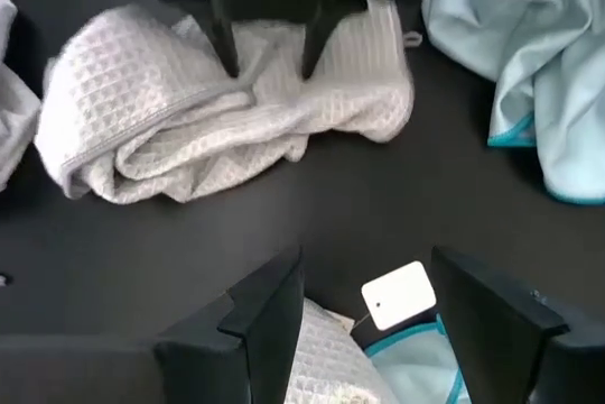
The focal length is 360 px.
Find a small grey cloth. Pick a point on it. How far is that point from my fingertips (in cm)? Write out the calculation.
Where the fingertips would meet: at (369, 269), depth ≈ 11.0 cm
Small grey cloth: at (157, 127), depth ≈ 21.5 cm
Ahead = object depth - fingertip depth = 21.5 - 11.0 = 10.5 cm
Right of the fingertips ≈ -11.6 cm
Down from the fingertips ≈ -6.6 cm
Distance = √(ahead² + right² + down²) = √(10.5² + (-11.6)² + (-6.6)²) = 17.0 cm
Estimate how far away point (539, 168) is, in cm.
29.3
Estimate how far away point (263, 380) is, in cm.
6.7
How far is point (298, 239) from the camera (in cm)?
27.0
